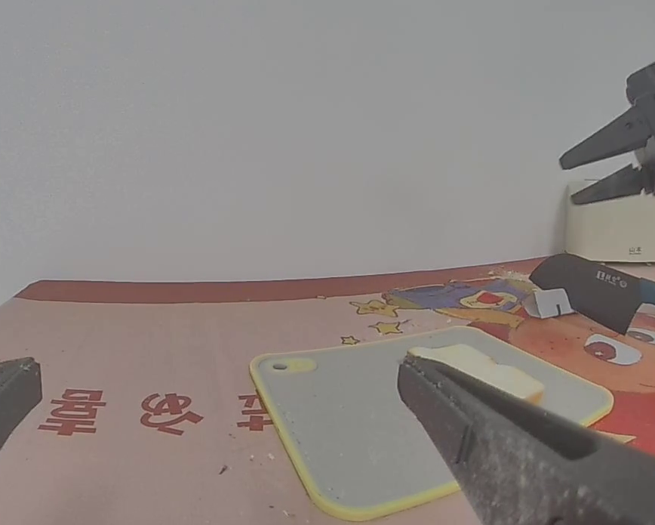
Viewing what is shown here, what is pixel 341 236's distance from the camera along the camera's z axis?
2.242ft

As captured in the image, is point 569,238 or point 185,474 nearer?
point 185,474

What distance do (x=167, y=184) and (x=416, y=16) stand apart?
21.54 inches

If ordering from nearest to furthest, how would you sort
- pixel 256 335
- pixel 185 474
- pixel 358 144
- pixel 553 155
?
pixel 185 474, pixel 256 335, pixel 358 144, pixel 553 155

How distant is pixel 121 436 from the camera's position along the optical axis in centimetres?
23.7

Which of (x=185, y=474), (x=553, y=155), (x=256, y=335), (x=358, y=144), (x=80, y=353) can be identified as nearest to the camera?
(x=185, y=474)

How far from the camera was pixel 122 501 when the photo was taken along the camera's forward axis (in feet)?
0.61

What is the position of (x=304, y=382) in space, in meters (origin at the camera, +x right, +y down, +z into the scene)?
(-0.016, 0.101, 0.339)

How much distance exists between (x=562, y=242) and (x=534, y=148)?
0.22 meters

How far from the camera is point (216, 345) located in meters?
0.40

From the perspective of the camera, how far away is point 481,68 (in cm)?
72.2

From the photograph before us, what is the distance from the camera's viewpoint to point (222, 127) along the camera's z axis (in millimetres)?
584

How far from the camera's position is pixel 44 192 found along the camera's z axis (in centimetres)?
50.6

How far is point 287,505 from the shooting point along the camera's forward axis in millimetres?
209

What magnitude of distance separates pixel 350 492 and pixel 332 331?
0.24 m

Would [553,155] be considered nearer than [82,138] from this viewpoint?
No

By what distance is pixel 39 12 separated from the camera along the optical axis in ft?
1.41

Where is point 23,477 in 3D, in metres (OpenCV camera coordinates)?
(-0.162, 0.138, 0.176)

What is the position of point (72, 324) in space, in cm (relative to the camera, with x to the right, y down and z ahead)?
(-28.0, 8.3, 39.0)

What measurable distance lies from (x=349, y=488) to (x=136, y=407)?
6.37 inches

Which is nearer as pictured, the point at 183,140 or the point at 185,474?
the point at 185,474

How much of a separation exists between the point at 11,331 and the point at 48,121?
35.1 cm

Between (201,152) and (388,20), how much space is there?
416 mm
